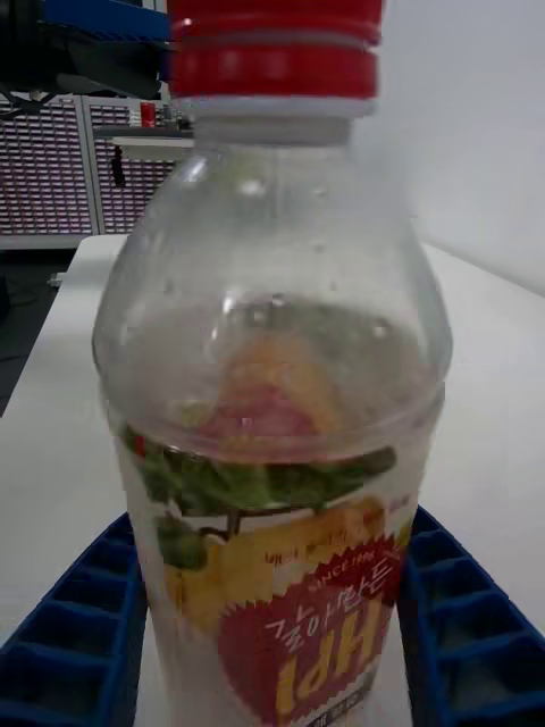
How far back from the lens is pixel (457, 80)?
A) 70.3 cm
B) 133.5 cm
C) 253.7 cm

A) 70.3 cm

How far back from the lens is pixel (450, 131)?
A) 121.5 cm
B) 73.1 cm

B) 73.1 cm

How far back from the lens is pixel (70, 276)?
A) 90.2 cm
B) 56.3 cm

B) 56.3 cm

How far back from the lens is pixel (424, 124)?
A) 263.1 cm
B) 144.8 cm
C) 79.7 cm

C) 79.7 cm

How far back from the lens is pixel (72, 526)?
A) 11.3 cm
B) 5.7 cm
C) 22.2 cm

C) 22.2 cm

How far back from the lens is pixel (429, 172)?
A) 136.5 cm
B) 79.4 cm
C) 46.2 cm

B) 79.4 cm

